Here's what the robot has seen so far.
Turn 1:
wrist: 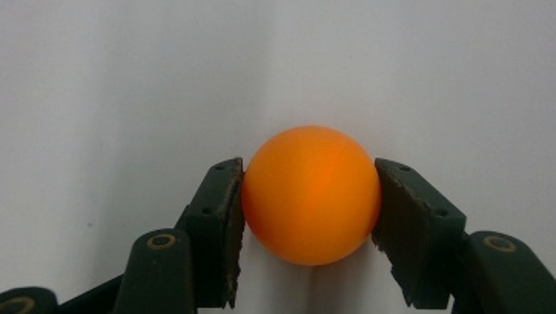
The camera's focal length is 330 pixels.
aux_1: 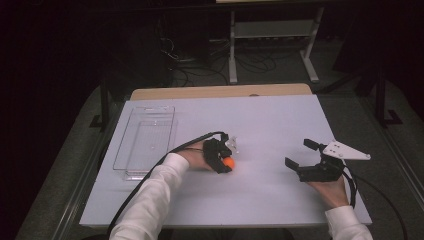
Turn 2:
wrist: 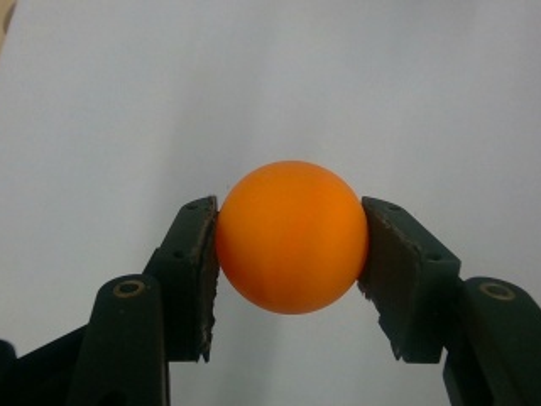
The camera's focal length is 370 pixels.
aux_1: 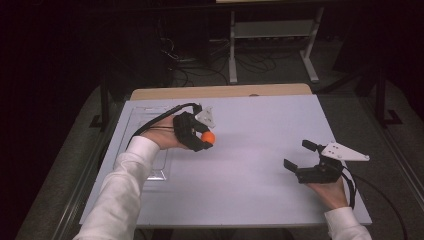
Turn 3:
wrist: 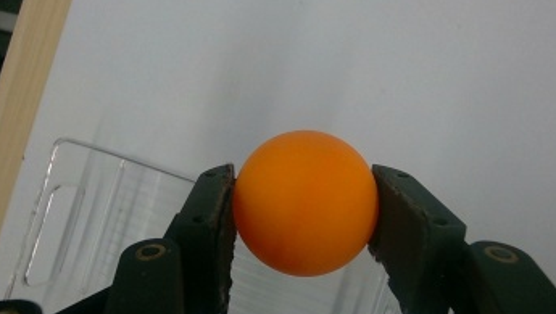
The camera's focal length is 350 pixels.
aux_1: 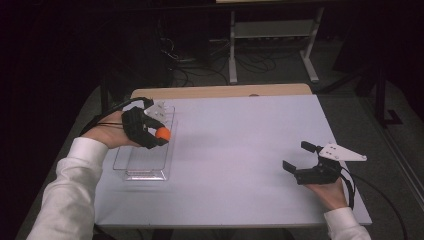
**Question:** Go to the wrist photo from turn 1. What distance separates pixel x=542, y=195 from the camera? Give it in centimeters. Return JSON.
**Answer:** {"estimate_cm": 11}

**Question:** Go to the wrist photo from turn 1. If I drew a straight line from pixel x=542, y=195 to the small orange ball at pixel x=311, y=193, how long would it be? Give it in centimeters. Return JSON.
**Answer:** {"estimate_cm": 9}

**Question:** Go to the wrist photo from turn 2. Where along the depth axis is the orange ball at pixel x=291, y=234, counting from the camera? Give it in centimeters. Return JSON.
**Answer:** {"estimate_cm": 8}

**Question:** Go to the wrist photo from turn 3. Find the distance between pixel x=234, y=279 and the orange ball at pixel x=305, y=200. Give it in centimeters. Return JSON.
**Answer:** {"estimate_cm": 24}

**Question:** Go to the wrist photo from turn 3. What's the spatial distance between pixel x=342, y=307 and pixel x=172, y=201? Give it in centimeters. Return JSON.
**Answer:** {"estimate_cm": 17}

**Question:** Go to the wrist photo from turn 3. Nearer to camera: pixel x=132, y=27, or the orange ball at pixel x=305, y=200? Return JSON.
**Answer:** {"estimate": "orange ball at pixel x=305, y=200"}

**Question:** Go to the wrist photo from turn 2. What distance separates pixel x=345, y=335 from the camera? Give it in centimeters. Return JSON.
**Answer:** {"estimate_cm": 23}

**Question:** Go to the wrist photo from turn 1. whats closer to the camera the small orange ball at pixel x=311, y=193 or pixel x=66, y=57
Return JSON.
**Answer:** {"estimate": "small orange ball at pixel x=311, y=193"}

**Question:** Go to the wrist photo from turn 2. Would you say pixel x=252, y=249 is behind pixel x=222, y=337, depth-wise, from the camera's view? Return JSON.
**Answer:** {"estimate": false}

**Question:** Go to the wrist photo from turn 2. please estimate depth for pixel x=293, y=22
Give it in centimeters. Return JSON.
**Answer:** {"estimate_cm": 28}

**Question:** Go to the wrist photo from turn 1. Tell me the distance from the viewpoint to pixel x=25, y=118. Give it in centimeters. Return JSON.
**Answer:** {"estimate_cm": 14}

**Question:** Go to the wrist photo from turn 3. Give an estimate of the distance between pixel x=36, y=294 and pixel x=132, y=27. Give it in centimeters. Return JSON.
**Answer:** {"estimate_cm": 28}

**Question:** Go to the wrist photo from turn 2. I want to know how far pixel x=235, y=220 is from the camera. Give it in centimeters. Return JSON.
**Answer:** {"estimate_cm": 8}

